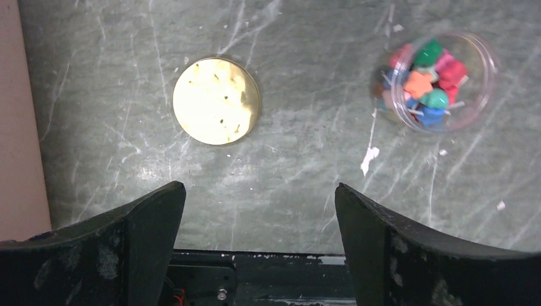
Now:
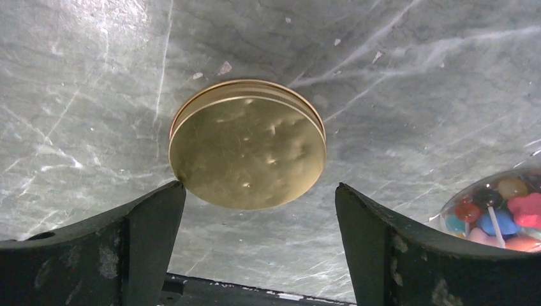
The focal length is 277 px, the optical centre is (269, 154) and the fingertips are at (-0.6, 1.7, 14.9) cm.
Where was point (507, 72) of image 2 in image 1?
[315, 1]
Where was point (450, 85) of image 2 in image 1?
[293, 20]
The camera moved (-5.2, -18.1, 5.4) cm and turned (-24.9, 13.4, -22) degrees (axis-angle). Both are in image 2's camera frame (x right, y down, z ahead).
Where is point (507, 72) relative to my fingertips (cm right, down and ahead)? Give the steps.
Same point in image 1: (315, 1)
Lens distortion: small
Without the rotation = (315, 1) rotated by (24.9, -13.4, 22) degrees = (359, -172)
Shift in y = -172 - 72 = -244 px
Pixels from centre = -172 - 154 = -326 px
Depth = (focal length * move down - pixels from centre * move ahead) / shift = (277 * (-18.1) - (-326) * 5.4) / (-244) = (-5013.7 - (-1760.4)) / (-244) = -3253.3 / (-244) = 13.3 cm
Right of the camera ≈ 11.6 cm
Down from the camera ≈ -4.0 cm
Offset = (right, down, depth) - fingertips = (11.6, -4.0, 13.3) - (-0.6, 1.7, 14.9) = (12.2, -5.7, -1.6) cm
Between the fingers? no
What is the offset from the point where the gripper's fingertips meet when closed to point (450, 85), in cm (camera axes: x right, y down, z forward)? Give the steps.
Same point in image 1: (293, 20)
Lens distortion: small
Without the rotation = (293, 20) rotated by (24.9, -13.4, 22) degrees = (321, -159)
Shift in y = -159 - 85 = -244 px
Pixels from centre = -159 - 154 = -313 px
Depth = (focal length * move down - pixels from centre * move ahead) / shift = (277 * (-18.1) - (-313) * 5.4) / (-244) = (-5013.7 - (-1690.2)) / (-244) = -3323.5 / (-244) = 13.6 cm
Right of the camera = (x - centre x) * depth / focal length = (450 - 269) * 13.6 / 277 = 8.9 cm
Down from the camera = (y - centre y) * depth / focal length = (85 - 154) * 13.6 / 277 = -3.4 cm
Offset = (right, down, depth) - fingertips = (8.9, -3.4, 13.6) - (-0.6, 1.7, 14.9) = (9.5, -5.1, -1.3) cm
Between the fingers? no
